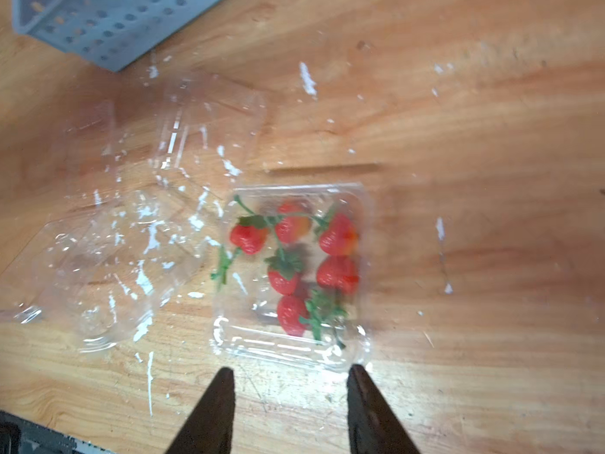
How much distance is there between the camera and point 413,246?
0.595 ft

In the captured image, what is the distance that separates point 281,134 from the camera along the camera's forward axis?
219 mm

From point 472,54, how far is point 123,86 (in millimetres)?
311

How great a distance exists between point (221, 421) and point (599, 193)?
197mm

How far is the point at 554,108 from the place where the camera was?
160 millimetres

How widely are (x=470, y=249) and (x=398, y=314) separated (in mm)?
55

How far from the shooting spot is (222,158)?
0.782ft

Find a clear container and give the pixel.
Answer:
(290, 349)

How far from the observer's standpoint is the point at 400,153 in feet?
0.614

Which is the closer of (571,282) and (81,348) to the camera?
(571,282)

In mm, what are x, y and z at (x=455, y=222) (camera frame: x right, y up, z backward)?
(90, 3, -174)

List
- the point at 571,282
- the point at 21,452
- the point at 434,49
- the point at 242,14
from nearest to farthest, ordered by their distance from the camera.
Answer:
the point at 571,282, the point at 434,49, the point at 242,14, the point at 21,452

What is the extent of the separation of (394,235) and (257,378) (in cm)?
13.7

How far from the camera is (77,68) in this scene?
0.322m

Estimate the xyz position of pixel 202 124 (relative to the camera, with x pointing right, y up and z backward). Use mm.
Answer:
(-87, 83, -248)

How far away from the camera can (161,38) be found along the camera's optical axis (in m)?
0.269

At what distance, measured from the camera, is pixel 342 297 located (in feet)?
0.642

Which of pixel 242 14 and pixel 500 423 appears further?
pixel 242 14
